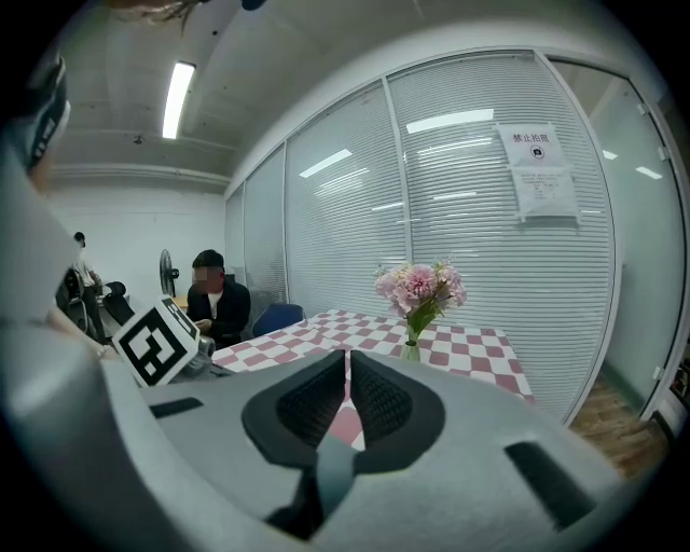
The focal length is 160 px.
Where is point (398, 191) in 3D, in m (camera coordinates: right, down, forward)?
(0.279, -0.434, 0.798)

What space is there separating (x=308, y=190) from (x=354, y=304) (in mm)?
954

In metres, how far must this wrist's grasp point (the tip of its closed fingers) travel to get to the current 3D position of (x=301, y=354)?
0.543

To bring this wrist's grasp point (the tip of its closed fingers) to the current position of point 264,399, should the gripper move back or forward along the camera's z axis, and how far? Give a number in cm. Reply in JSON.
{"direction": "back", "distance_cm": 5.6}

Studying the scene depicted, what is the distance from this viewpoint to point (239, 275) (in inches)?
90.64

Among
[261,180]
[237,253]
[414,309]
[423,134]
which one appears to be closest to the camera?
[414,309]

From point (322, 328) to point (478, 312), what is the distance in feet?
2.495

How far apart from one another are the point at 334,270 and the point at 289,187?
93.5cm

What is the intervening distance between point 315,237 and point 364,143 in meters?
0.739

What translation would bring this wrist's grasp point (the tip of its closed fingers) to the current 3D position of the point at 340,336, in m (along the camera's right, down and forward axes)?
(-0.022, 0.243, 0.599)

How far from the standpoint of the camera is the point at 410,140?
0.715 meters

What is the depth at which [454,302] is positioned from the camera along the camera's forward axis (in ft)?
0.814

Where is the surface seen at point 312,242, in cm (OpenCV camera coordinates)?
(-26.4, -23.0, 121.8)

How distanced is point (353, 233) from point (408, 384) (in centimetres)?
97.4

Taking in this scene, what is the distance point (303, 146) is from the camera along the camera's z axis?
4.032 ft

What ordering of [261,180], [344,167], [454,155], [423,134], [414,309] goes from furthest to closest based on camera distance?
1. [261,180]
2. [344,167]
3. [423,134]
4. [454,155]
5. [414,309]

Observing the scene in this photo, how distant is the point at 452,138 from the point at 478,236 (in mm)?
516

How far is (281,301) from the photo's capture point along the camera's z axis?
1572mm

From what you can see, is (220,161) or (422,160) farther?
(220,161)

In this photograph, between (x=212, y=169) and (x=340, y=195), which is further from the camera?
(x=212, y=169)

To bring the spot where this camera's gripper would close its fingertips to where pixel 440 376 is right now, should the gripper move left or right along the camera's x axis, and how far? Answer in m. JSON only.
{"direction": "right", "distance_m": 0.055}

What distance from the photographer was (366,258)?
95.4cm

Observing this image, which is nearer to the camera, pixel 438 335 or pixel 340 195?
pixel 438 335

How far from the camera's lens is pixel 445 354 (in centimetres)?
48.3

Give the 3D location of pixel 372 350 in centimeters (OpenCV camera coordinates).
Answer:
(9.8, 29.9, 57.1)

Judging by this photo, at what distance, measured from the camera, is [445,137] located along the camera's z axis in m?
0.604

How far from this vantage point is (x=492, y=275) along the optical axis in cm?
57.3
